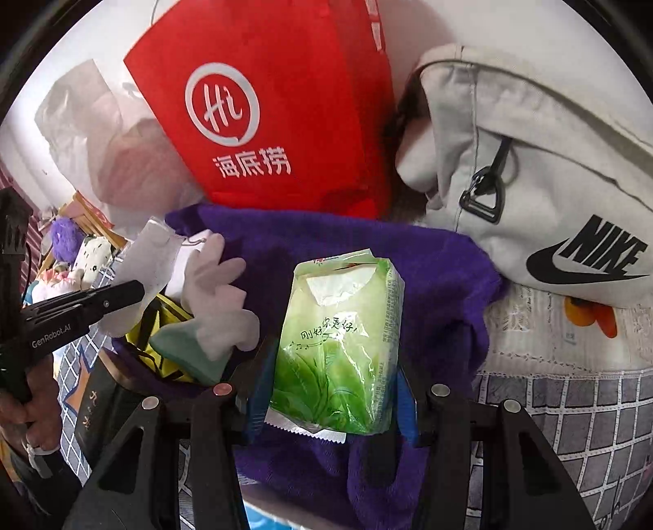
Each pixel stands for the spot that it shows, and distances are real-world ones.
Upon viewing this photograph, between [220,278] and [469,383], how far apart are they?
0.194 m

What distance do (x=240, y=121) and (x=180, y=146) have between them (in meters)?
0.111

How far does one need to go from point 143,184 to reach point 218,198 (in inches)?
4.47

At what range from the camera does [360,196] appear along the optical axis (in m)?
0.205

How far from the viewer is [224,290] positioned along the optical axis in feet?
0.589

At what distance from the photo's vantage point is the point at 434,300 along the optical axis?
0.168 meters

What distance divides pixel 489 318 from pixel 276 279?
0.632ft

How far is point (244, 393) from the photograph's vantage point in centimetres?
7.4

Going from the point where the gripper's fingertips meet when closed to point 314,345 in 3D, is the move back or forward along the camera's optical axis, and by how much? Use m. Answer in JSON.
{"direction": "back", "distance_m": 0.028}

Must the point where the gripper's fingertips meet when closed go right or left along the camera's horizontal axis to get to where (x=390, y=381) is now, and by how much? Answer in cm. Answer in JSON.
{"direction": "right", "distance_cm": 2.2}

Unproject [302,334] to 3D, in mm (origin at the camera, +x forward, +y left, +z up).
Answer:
(107, 13, -25)

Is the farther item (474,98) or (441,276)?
(441,276)

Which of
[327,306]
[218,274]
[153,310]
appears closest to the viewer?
[327,306]

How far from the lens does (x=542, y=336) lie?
0.149m

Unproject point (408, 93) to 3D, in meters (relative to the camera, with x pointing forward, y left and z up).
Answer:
(0.169, -0.067, 0.162)

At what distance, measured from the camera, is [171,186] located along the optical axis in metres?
0.271

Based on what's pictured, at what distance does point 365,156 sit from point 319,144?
0.118 ft

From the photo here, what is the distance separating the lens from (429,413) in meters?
0.068

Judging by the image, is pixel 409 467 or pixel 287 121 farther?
pixel 287 121

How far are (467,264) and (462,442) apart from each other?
0.446ft

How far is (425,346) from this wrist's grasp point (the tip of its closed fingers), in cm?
7.1

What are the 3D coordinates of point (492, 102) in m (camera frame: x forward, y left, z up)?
(0.103, -0.100, 0.109)

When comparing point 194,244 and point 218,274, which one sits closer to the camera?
point 218,274

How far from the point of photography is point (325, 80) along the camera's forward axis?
0.126m

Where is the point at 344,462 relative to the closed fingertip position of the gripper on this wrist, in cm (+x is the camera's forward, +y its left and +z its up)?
(0.2, -0.7, -8.3)

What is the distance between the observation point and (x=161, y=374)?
17.8 centimetres

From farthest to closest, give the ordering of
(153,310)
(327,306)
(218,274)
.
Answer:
(153,310), (218,274), (327,306)
